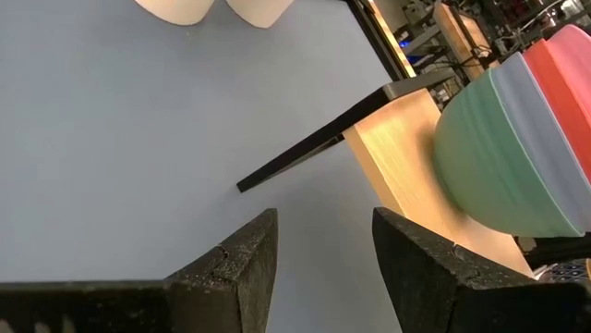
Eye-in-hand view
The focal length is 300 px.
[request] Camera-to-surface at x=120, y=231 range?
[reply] 9.1 in.
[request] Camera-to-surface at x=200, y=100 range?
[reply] 13.0 in.
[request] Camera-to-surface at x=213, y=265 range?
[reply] 2.5 in.
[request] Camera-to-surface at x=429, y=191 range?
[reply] 10.1 in.
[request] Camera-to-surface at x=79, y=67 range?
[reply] 10.0 in.
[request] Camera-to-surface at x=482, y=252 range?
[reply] 11.1 in.
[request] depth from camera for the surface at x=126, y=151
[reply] That's 10.1 in.
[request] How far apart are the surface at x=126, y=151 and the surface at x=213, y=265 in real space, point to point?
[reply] I'd say 9.2 in.
